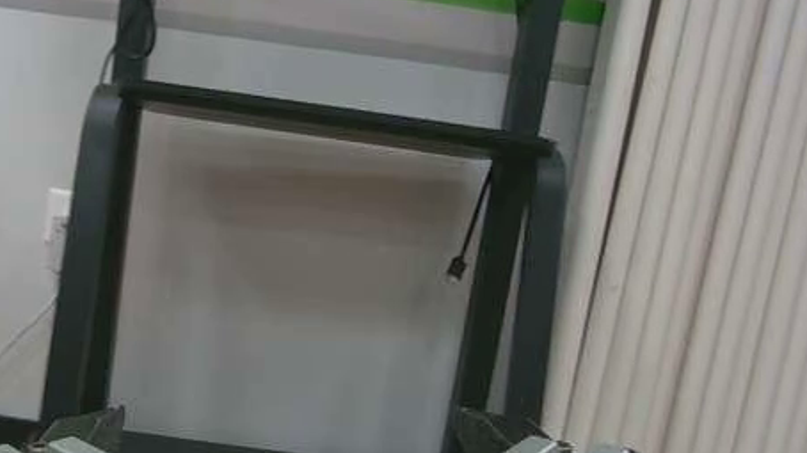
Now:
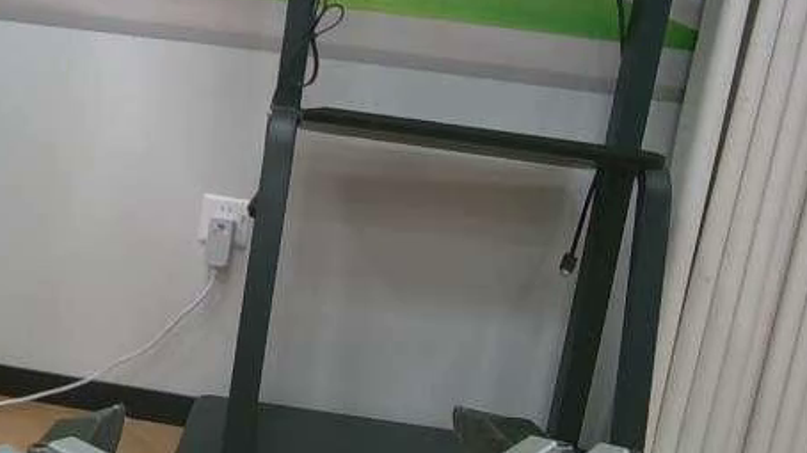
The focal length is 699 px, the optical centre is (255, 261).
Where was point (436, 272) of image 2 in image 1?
[316, 279]
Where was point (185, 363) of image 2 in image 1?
[31, 384]
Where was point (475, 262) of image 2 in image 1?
[360, 267]
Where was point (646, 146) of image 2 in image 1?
[543, 133]
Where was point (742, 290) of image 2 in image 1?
[651, 301]
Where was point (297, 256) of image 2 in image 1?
[157, 261]
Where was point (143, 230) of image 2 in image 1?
out of view
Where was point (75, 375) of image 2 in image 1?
out of view
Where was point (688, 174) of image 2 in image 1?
[593, 168]
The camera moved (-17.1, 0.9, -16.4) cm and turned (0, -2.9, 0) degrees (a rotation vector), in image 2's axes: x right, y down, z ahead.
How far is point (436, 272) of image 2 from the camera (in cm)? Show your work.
Same point in image 1: (316, 279)
Lens distortion: small
With the camera's turn undone = (316, 279) rotated by (0, 2.9, 0) degrees = (352, 279)
Parallax in x = 352 − 436 = -84 px
Pixels from centre = 352 − 255 = 97 px
Depth = (focal length × move right − pixels from centre × move ahead) ÷ parallax = (699 × (-17.1) − 97 × (-16.4)) ÷ (-84) = (-11952.9 − (-1590.8)) ÷ (-84) = -10362.1 ÷ (-84) = 123.4 cm
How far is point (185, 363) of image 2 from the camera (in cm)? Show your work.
Same point in image 1: (31, 384)
Lens distortion: small
With the camera's turn undone = (31, 384) rotated by (0, 2.9, 0) degrees = (69, 382)
Parallax in x = 69 − 185 = -116 px
Pixels from centre = 69 − 255 = -186 px
Depth = (focal length × move right − pixels from centre × move ahead) ÷ parallax = (699 × (-17.1) − (-186) × (-16.4)) ÷ (-116) = (-11952.9 − 3050.4) ÷ (-116) = -15003.3 ÷ (-116) = 129.3 cm
